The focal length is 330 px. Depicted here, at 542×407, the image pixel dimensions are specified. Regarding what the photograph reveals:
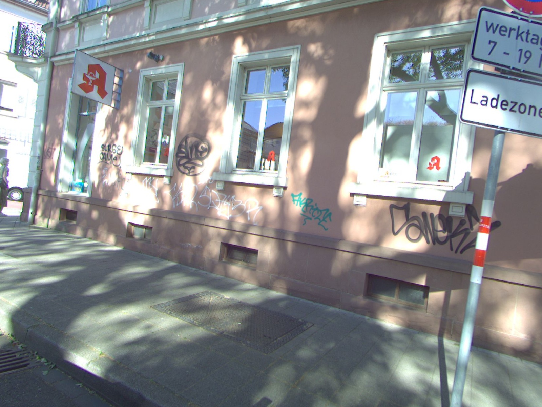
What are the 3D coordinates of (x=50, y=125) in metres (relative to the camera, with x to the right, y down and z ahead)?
(-5.76, -1.97, 9.11)

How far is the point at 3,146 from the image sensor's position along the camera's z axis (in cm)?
2321

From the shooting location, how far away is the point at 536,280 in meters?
3.32

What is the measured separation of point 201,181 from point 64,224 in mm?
4409

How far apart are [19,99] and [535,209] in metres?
28.5

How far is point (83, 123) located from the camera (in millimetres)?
9038

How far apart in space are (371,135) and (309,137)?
93cm

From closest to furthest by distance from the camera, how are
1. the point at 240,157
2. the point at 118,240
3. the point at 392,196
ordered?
1. the point at 392,196
2. the point at 240,157
3. the point at 118,240

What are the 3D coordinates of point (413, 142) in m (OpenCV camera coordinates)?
(1.99, -0.82, 4.60)

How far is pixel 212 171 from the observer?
5.96 m

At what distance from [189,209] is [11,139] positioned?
2339 centimetres

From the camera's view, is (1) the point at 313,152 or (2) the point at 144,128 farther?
(2) the point at 144,128

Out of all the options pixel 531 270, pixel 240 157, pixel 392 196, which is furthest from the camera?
pixel 240 157

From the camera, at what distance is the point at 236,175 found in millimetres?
5575

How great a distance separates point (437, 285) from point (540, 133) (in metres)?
2.37

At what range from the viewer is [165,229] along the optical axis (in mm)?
6396

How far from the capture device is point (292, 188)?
16.7ft

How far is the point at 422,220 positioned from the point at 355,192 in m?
0.92

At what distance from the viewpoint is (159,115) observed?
776 cm

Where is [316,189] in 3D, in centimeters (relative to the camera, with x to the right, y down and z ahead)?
(67, -19, 485)

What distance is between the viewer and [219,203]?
229 inches

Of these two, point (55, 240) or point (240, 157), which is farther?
point (55, 240)

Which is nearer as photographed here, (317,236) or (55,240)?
(317,236)
